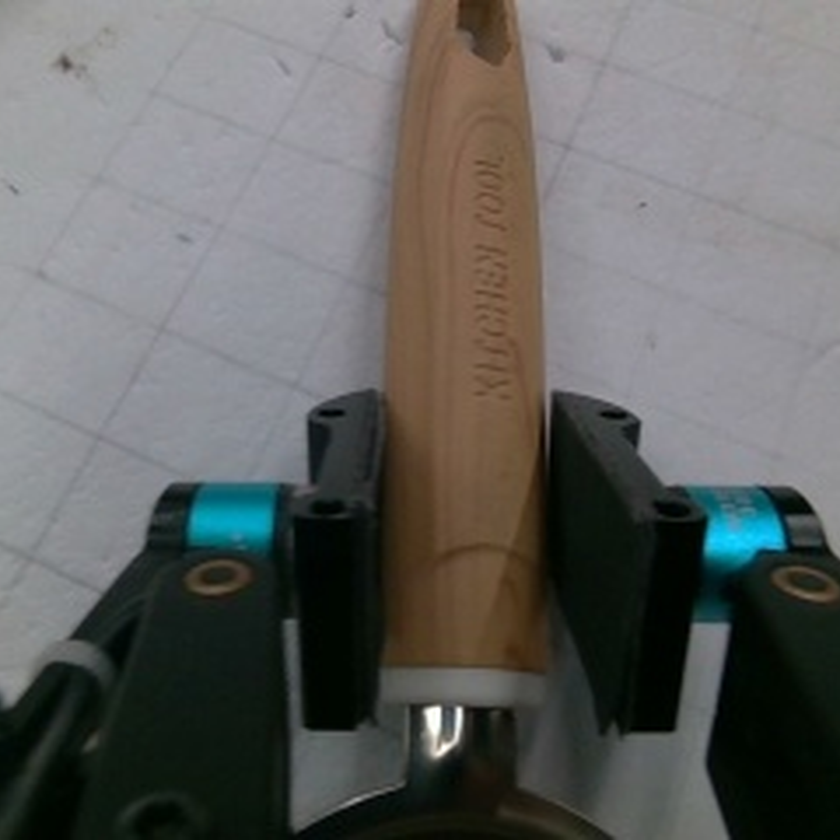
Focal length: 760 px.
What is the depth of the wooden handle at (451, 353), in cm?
9.1
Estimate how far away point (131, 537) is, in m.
0.111
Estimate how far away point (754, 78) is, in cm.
13.7
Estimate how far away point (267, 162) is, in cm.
13.1
